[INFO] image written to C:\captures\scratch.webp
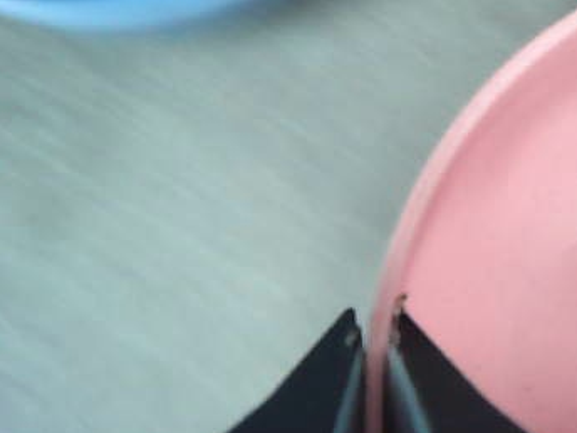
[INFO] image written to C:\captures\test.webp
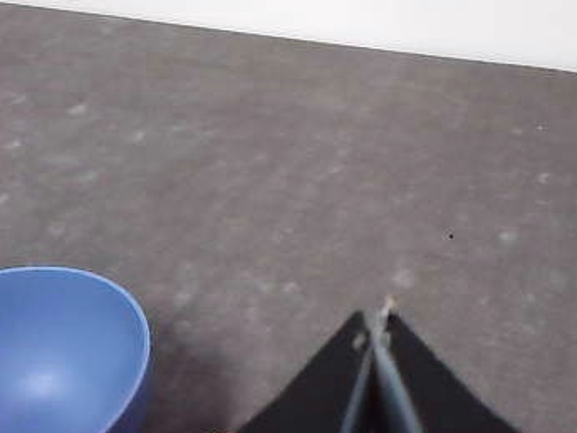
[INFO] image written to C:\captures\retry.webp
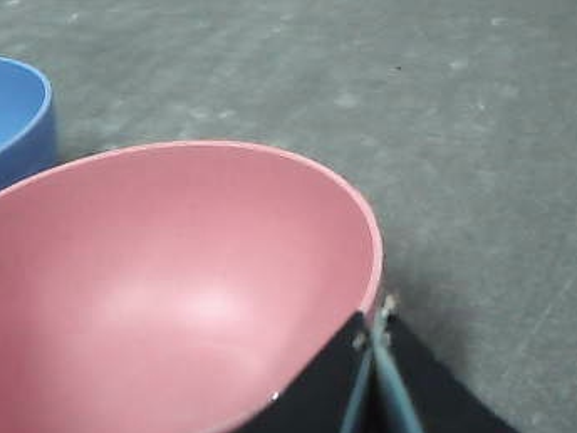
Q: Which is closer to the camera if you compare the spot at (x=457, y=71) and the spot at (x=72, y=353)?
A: the spot at (x=72, y=353)
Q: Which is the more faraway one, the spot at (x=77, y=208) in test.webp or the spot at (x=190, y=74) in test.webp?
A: the spot at (x=190, y=74) in test.webp
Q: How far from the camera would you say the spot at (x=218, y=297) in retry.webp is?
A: 29.9cm
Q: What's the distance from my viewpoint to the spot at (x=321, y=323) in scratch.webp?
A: 23.9cm
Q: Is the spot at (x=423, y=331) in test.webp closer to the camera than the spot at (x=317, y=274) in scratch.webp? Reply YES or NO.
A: NO
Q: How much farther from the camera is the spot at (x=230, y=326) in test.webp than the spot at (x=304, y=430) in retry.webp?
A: 40.0cm
